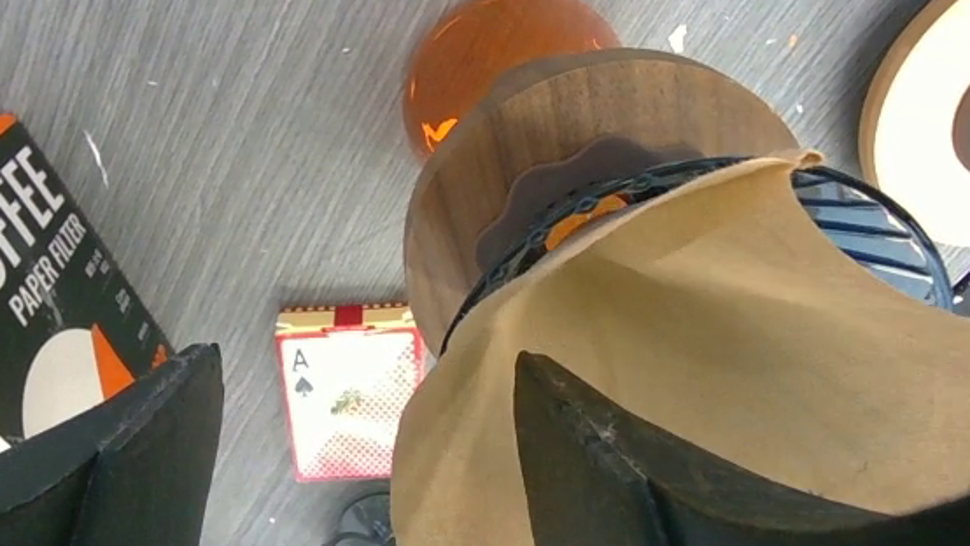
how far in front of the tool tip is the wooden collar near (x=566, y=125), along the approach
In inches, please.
Around 2 in

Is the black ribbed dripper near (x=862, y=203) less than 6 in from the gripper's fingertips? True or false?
True

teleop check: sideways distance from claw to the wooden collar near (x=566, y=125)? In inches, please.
Right 2 in

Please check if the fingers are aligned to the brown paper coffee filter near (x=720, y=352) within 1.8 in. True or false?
False

